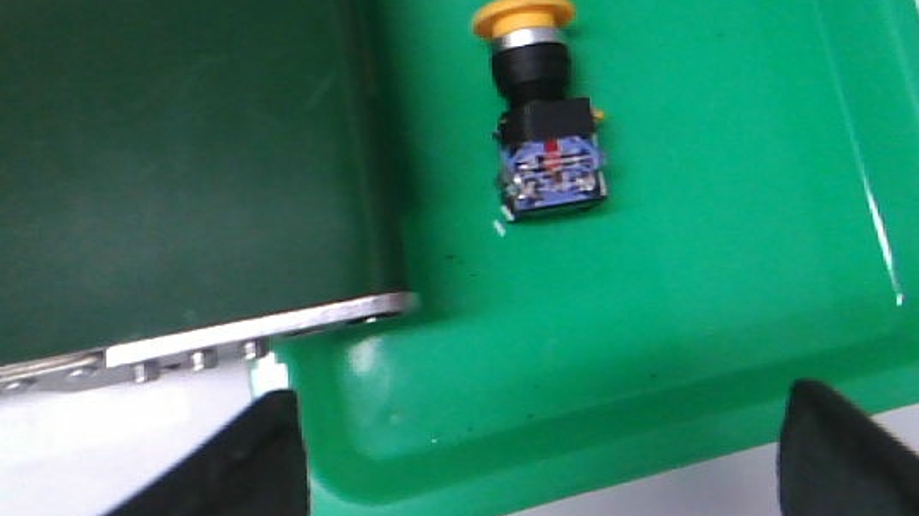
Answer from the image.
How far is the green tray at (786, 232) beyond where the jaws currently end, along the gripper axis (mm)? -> 213
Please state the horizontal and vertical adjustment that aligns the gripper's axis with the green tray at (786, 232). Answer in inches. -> right by 3.6 / down by 2.0
